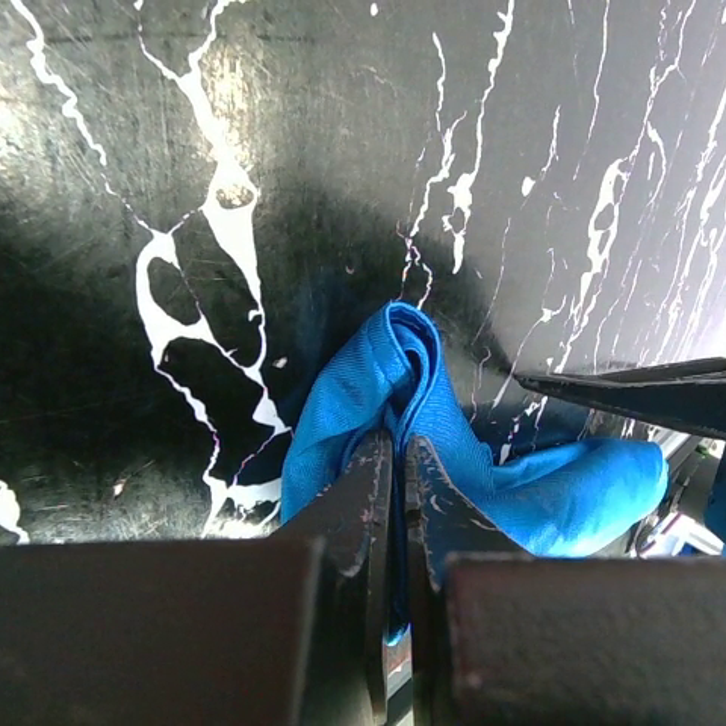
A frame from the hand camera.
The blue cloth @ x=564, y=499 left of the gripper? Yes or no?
no
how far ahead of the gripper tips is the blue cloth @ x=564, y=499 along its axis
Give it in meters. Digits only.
0.026
